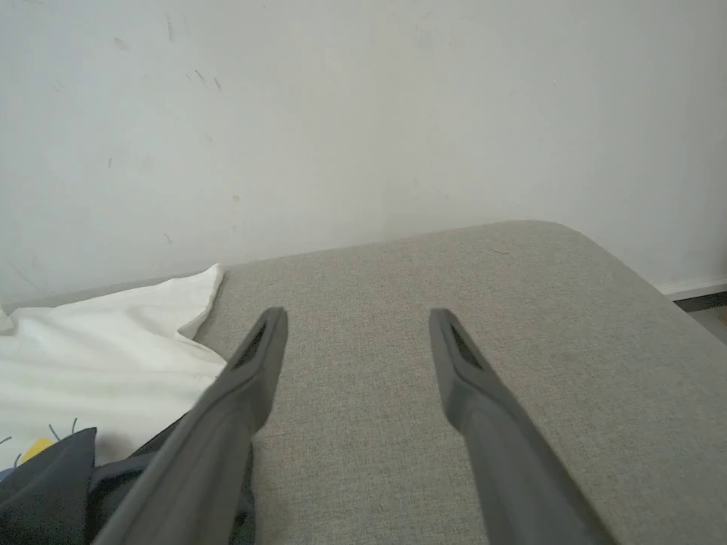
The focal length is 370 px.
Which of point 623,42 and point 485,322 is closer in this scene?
point 485,322

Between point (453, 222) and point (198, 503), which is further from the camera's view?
point (453, 222)

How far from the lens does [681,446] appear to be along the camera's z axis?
22.4cm

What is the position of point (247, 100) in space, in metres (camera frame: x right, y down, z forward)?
(-0.152, -0.225, 0.482)

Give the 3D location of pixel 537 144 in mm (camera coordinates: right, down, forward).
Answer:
(257, -190, 551)

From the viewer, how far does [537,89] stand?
0.51 meters

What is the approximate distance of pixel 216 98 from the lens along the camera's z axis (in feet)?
1.56

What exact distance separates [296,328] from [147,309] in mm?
160

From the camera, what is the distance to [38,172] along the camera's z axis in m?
0.51

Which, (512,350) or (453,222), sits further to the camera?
(453,222)

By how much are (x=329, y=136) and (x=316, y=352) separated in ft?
1.08

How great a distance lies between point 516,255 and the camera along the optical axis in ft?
1.37

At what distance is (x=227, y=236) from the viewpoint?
594 mm

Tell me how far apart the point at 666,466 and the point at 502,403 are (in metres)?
0.23

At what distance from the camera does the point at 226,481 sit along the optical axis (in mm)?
68

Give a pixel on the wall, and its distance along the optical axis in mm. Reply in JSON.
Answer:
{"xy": [332, 113], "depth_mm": 501}

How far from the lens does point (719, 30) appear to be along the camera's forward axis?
1.559ft
